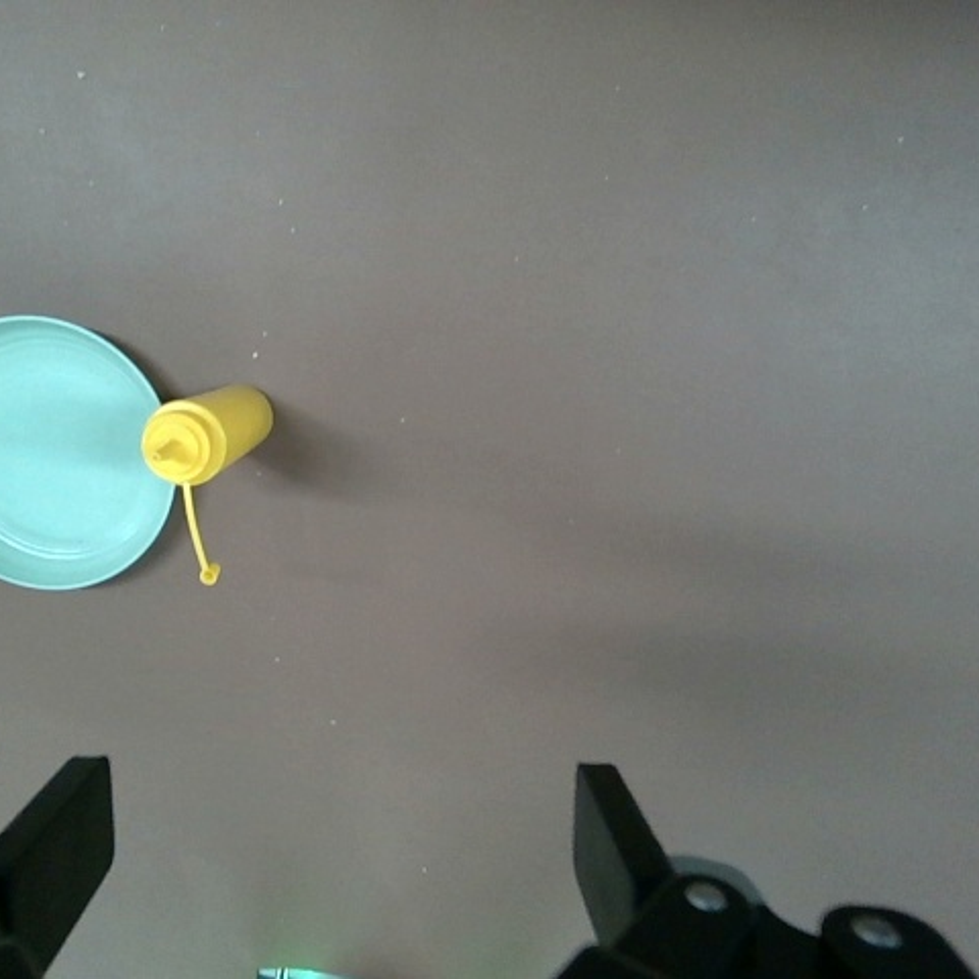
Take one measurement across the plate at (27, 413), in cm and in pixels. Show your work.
Real size: about 19.8 cm
Edges: (13, 316), (57, 588)
Size in the image = sqrt((57 - 13)^2 + (588 - 316)^2) = 276 px
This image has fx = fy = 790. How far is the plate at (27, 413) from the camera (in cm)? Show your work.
Depth = focal length * real size / size in the image = 790 * 19.8 / 276 = 56.7 cm
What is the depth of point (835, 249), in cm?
52.9
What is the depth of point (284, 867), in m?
0.66
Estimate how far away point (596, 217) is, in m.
0.53
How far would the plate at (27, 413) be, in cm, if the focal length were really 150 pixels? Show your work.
Depth = focal length * real size / size in the image = 150 * 19.8 / 276 = 10.8 cm
